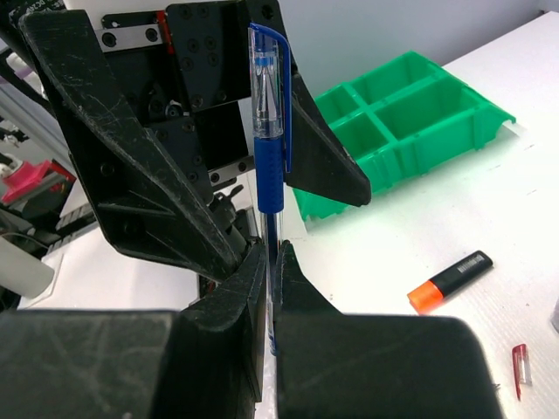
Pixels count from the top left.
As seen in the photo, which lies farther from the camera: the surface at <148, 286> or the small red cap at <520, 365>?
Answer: surface at <148, 286>
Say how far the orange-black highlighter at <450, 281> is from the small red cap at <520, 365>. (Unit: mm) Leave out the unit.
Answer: 102
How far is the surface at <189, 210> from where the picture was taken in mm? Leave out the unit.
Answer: 125
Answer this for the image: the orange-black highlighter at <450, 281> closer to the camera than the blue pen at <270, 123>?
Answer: No
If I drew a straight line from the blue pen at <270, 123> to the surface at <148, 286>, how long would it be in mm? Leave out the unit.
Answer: 605
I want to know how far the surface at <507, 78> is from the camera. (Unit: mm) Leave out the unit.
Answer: 602
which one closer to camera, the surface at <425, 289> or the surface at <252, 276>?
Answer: surface at <252, 276>
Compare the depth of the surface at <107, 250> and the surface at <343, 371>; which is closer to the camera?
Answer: surface at <343, 371>
